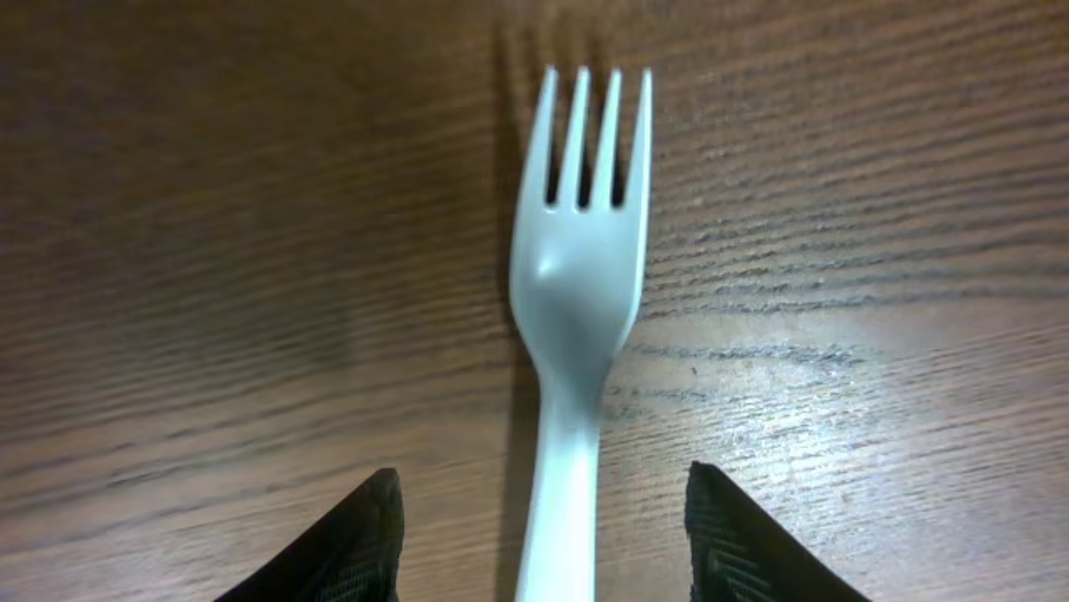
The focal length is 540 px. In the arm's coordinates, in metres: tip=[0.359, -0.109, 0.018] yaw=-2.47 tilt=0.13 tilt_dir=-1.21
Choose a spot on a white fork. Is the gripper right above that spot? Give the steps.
White fork: at (577, 244)
Where the gripper would land: (524, 419)
Gap right in the image ≈ 0.010 m
Gap up in the image ≈ 0.040 m
Image right, in the arm's axes = (cos(yaw), sin(yaw)) = (cos(-2.47), sin(-2.47)) = (-0.783, -0.622)
Image up, in the arm's axes = (-sin(yaw), cos(yaw)) = (0.622, -0.783)
Move = gap right · image right + gap up · image up = 0.010 · (-0.783, -0.622) + 0.040 · (0.622, -0.783) = (0.017, -0.038) m
New position = tip + move = (0.359, -0.109) + (0.017, -0.038) = (0.376, -0.147) m
Distance to move = √(0.017² + (-0.038)²) = 0.042 m
Lined up (within 0.02 m)? 0.042 ≥ 0.02, so no
